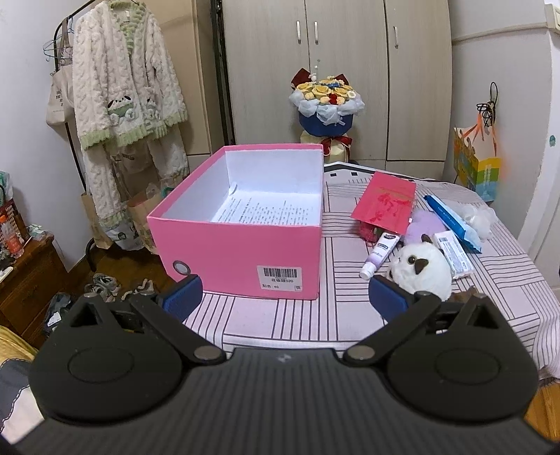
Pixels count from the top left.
Depth estimate for the lilac tube at pixel column 380, row 254, please.

0.345 metres

What's the additional depth of pixel column 436, row 99 compared with pixel column 226, row 208?

0.472 metres

Depth ordering question: pixel column 84, row 140 in front of the striped bench at pixel column 301, row 322 relative to the camera? Return a boolean.

False

Taking 0.48 metres as the threshold, is the pink box at pixel column 245, row 252 beyond it from the camera? Return a boolean.

False

Pixel column 268, row 34 farther than pixel column 302, row 420 by?

0.870 metres

